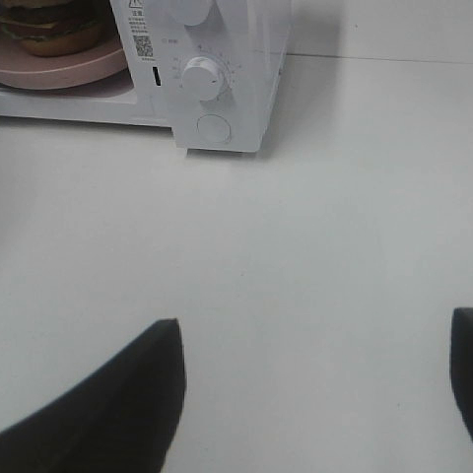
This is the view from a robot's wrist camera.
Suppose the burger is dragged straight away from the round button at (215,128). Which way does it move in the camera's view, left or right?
Left

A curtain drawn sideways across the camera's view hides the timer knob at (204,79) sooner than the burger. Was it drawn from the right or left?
Right

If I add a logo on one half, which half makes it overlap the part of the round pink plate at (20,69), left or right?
Left

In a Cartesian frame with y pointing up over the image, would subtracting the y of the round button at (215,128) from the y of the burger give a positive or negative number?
Positive

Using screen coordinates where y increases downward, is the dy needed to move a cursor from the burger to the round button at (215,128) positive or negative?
Positive

